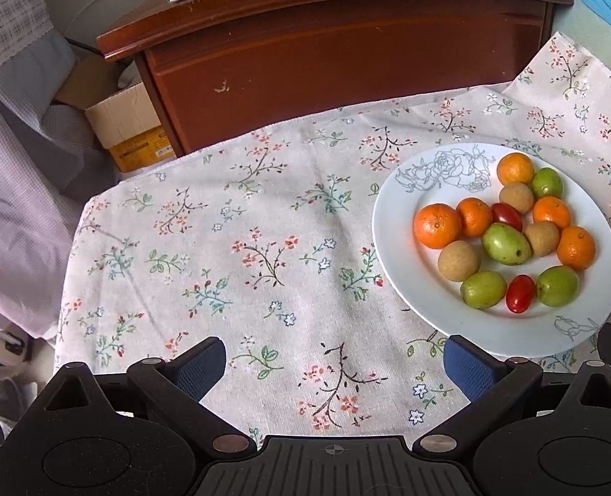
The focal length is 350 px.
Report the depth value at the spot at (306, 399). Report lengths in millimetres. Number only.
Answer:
205
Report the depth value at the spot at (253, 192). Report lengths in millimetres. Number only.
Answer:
316
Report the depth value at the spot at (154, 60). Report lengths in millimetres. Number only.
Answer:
278
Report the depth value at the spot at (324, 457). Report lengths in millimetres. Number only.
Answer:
56
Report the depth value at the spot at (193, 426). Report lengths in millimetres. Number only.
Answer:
67
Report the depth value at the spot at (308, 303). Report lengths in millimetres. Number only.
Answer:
243
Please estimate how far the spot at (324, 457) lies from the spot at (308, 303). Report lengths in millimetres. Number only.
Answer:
187
